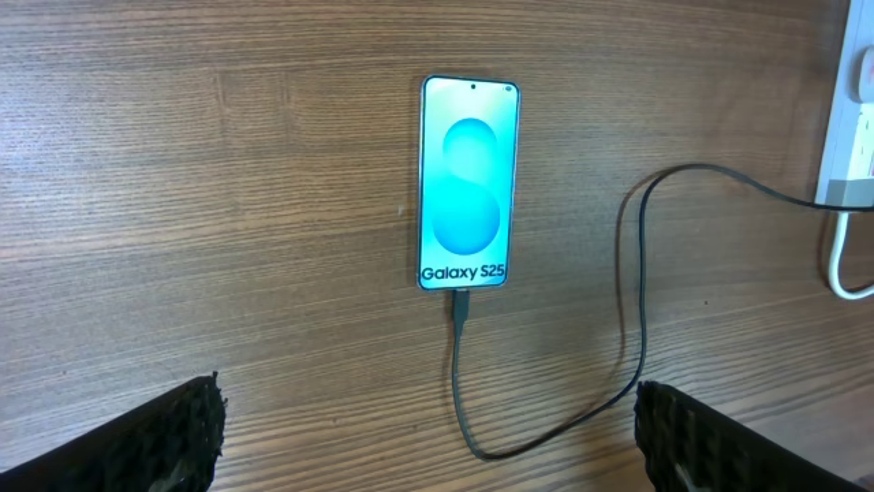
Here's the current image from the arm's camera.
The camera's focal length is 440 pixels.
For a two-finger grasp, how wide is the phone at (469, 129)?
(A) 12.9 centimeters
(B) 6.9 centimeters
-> B
